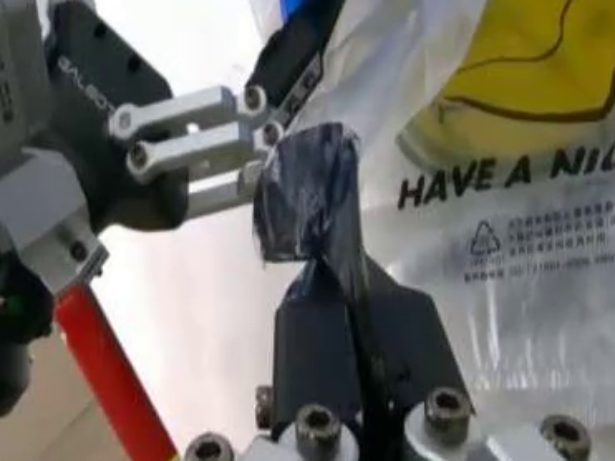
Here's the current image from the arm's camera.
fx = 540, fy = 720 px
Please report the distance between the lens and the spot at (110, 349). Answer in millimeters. 923 millimeters.
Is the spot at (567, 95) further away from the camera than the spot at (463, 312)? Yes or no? No.
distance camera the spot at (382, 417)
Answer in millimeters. 101 millimeters.
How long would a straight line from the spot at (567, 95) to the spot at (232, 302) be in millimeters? 427 millimeters.
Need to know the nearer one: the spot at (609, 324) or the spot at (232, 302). The spot at (609, 324).
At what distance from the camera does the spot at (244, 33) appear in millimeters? 472 millimeters.
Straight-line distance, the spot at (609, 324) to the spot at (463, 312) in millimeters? 80 millimeters.
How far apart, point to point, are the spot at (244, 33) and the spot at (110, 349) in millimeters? 607 millimeters.
